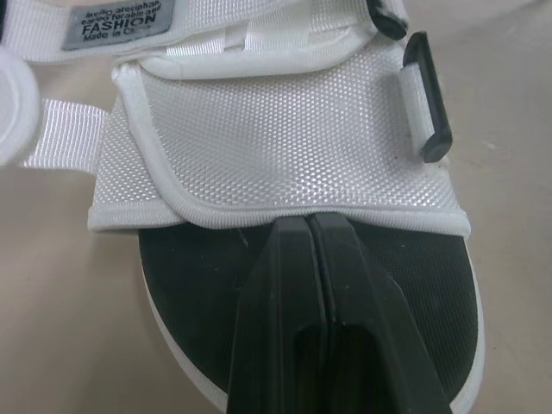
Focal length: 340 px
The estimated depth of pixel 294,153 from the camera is 103 millimetres.
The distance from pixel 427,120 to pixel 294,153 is 39 millimetres.
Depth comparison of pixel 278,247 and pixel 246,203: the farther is pixel 246,203.
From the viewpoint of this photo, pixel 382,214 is 92 millimetres away.
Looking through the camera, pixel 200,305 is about 91 millimetres away.
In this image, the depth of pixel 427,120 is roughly 96 millimetres.
